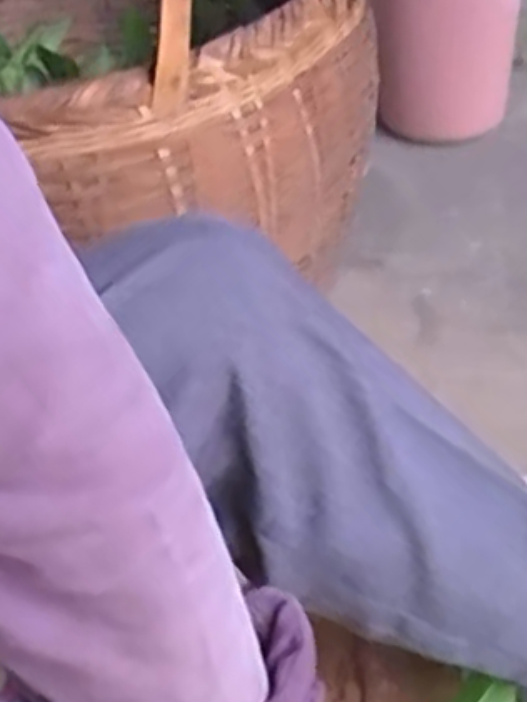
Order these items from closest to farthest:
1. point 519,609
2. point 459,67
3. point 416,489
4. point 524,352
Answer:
point 416,489
point 519,609
point 524,352
point 459,67

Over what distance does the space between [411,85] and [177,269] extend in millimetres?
988

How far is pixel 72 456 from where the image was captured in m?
0.326

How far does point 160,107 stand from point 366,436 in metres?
0.254

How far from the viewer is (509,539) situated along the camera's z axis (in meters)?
0.535

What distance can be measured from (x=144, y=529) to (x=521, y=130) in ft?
4.084

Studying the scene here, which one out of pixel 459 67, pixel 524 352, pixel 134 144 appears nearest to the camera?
pixel 134 144

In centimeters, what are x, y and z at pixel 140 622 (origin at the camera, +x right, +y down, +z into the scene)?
(-4.2, 9.5, 35.8)

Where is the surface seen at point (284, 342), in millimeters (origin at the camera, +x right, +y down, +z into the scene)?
(10, -4, 448)

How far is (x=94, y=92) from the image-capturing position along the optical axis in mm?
603

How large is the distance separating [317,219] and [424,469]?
0.268 m

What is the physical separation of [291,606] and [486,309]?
67.6cm

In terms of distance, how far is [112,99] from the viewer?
60.4cm

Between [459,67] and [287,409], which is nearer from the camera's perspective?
[287,409]

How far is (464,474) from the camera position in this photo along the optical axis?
1.677 ft

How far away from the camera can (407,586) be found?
20.31 inches

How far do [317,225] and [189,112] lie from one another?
0.143 metres

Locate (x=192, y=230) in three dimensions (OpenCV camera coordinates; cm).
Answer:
(-3.2, -5.5, 44.9)

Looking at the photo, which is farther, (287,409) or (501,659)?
(501,659)

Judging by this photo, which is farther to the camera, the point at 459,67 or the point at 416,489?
the point at 459,67

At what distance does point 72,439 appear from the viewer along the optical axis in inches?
12.79

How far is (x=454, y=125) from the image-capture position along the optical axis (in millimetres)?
1339

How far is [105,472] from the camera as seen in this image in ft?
1.096
